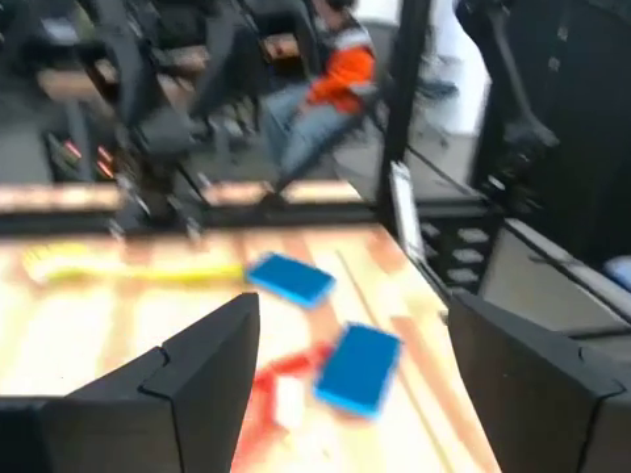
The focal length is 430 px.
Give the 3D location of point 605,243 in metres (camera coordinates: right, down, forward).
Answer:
(1.451, 0.036, 2.104)

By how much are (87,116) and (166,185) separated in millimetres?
1408

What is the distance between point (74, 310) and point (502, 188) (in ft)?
2.23

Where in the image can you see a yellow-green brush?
(132, 268)

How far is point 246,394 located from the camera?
9.3 centimetres

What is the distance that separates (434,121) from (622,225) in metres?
2.03

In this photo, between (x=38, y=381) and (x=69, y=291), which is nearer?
(x=38, y=381)

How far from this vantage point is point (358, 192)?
0.81 metres

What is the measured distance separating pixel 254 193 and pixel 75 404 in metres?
0.75

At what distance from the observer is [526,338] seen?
0.08 metres

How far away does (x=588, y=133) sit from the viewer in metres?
2.10

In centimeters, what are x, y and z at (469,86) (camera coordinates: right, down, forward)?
(128.1, -124.8, 351.8)

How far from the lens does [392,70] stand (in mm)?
602

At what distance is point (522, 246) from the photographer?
249.7 cm

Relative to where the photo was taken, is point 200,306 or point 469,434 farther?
point 200,306

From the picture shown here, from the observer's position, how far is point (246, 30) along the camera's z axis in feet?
1.00

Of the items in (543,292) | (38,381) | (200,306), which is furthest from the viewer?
(543,292)

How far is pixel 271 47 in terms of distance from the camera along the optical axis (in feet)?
1.07
